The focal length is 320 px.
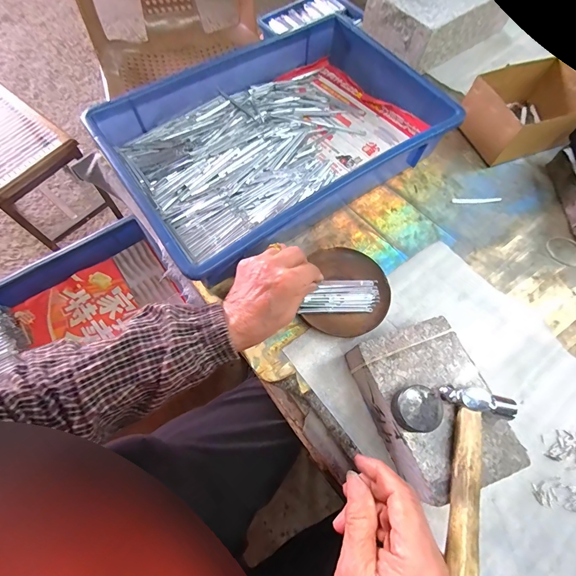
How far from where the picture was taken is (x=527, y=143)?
18.77 inches

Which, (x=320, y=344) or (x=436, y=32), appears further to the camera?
(x=436, y=32)

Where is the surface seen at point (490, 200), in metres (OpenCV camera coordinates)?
(0.293, -0.127, 0.477)

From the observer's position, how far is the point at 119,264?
0.71 meters

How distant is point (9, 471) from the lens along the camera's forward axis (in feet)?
1.04

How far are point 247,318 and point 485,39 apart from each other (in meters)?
0.71

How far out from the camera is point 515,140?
460 millimetres

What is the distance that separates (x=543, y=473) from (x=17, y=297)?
2.881 ft

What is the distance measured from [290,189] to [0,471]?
442 millimetres

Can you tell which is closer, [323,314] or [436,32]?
[323,314]

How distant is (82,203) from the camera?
3.608ft

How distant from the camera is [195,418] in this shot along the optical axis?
39.6 cm

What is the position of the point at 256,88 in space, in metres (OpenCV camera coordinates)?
(-0.051, -0.313, 0.513)

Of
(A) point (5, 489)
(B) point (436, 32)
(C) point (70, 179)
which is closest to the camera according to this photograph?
(A) point (5, 489)

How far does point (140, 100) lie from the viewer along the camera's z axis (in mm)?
437

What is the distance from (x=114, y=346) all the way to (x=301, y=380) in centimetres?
18.9

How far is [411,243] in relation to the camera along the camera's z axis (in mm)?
436

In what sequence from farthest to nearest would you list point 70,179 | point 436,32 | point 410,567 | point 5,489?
point 70,179
point 436,32
point 5,489
point 410,567

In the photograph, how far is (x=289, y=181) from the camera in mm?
441

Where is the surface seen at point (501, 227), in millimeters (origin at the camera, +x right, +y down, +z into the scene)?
(298, -85, 459)

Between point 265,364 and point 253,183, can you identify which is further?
point 253,183

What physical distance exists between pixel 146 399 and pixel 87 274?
515mm

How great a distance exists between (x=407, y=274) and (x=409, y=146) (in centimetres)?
16.1
